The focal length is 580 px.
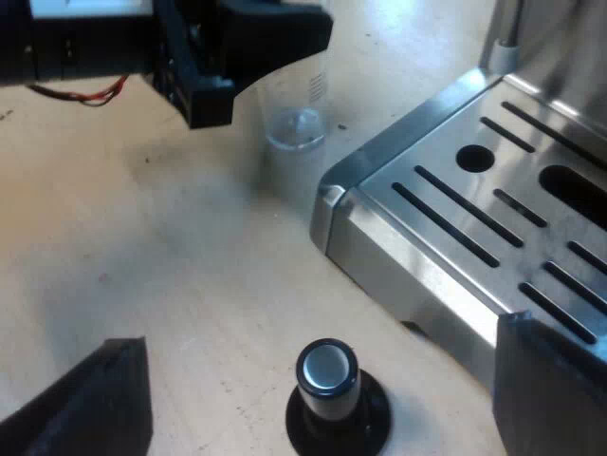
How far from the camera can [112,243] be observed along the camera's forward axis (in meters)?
0.358

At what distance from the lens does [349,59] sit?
1.409 ft

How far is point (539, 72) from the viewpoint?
11.85 inches

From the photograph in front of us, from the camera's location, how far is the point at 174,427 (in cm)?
28.9

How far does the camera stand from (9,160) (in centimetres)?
41.1

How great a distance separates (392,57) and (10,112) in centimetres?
28.8

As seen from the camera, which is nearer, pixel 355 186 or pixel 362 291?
pixel 355 186

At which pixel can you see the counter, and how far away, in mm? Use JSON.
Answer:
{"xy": [189, 266], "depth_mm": 342}

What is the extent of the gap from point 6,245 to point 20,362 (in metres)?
0.086

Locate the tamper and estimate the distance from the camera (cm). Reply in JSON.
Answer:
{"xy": [329, 380], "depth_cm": 22.1}

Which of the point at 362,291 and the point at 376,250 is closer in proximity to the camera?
the point at 376,250

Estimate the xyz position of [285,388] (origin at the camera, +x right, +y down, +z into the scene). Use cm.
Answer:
(-1.4, 7.5, 29.3)

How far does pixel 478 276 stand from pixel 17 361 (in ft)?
0.813

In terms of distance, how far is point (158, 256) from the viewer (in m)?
0.349

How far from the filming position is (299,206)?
0.358 metres

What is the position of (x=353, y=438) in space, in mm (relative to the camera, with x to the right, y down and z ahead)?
(19, 90, 262)

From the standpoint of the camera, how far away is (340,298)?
0.318 metres

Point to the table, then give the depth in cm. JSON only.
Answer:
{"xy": [142, 266], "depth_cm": 34.6}

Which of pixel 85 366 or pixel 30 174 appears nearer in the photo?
pixel 85 366

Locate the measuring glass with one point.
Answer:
(296, 133)

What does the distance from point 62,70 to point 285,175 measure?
0.497 feet
